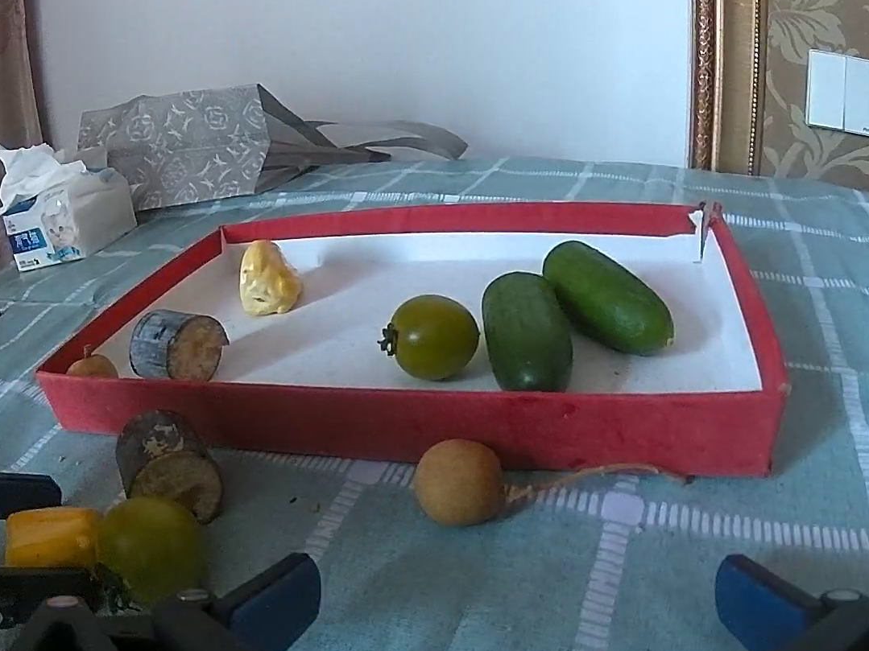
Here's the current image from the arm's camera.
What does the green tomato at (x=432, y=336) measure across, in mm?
About 36 mm
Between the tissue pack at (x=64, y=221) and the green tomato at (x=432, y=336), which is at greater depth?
The tissue pack
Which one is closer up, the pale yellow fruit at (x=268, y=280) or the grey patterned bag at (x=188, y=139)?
The pale yellow fruit
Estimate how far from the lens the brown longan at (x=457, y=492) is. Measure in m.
About 0.174 m
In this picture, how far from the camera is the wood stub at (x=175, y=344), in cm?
About 23.2 cm
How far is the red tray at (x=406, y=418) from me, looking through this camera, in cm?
About 19.2 cm
